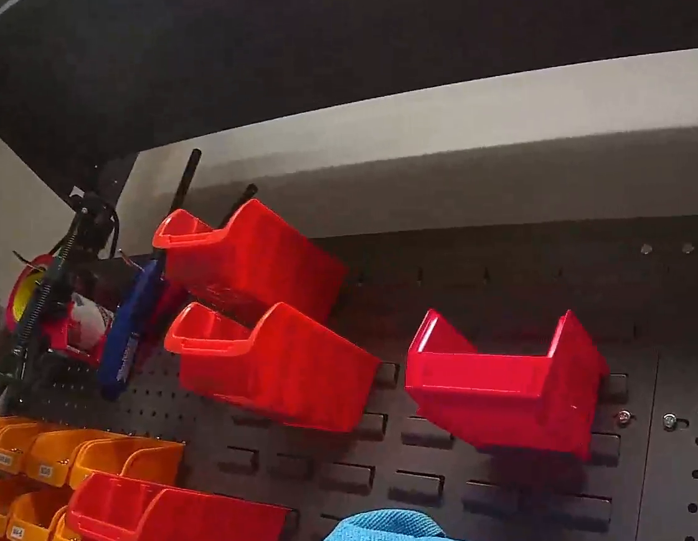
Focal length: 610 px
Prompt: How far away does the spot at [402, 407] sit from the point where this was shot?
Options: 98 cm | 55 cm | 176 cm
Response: 55 cm

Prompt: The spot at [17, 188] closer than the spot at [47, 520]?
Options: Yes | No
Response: No

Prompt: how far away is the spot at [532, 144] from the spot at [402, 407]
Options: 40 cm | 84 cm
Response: 40 cm

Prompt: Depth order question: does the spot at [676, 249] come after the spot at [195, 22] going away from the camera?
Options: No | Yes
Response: No

